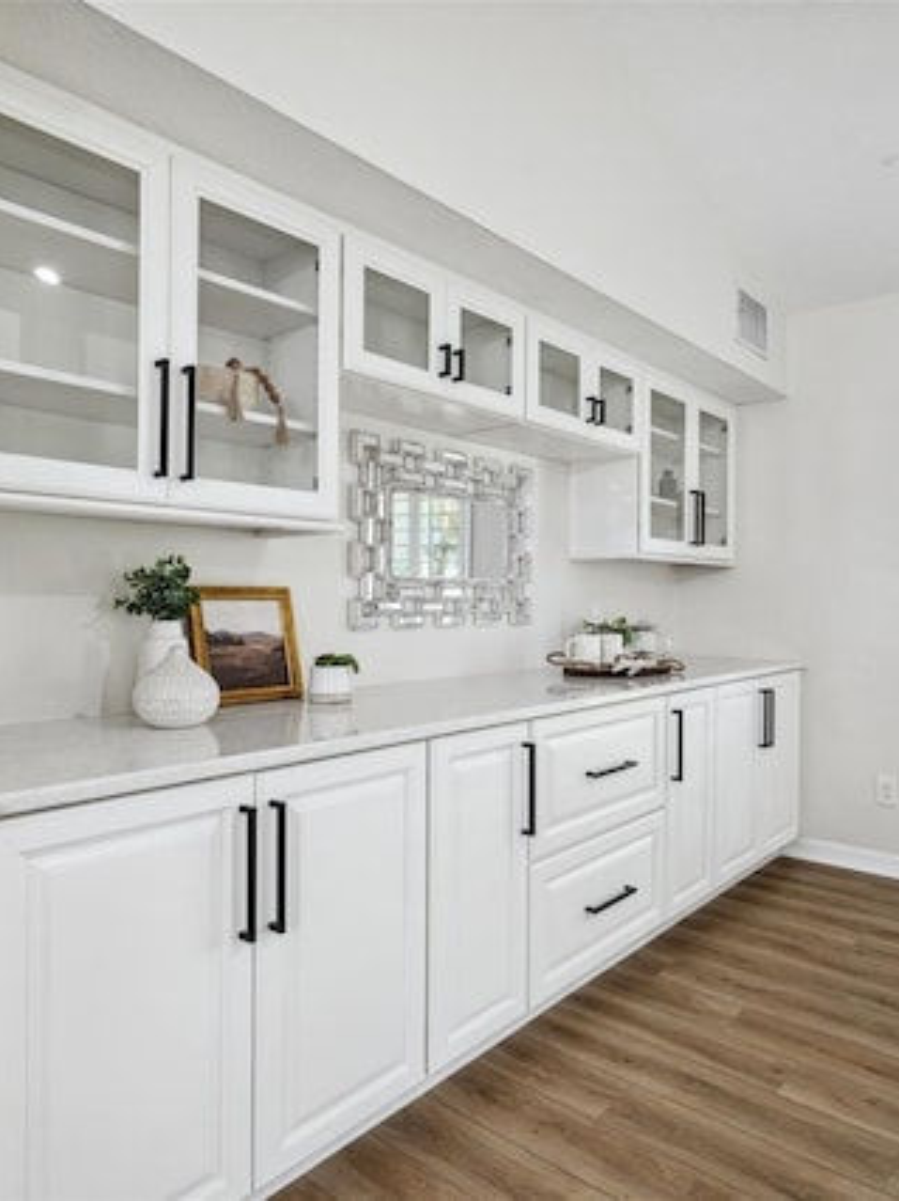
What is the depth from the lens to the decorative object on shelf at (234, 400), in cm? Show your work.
Edges: (196, 370), (287, 416)
Real span across the view ≈ 22.1 cm
Apparent span = √((287 - 196)² + (416 - 370)²) = 102 px
Focal length ≈ 870 px
Distance = focal length · real span / apparent span = 870 · 22.1 / 102 = 188.5 cm
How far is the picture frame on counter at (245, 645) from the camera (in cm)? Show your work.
Edges: (245, 586), (245, 703)
Real span across the view ≈ 30.6 cm
Apparent span = 703 - 586 = 117 px
Distance = focal length · real span / apparent span = 870 · 30.6 / 117 = 227.5 cm
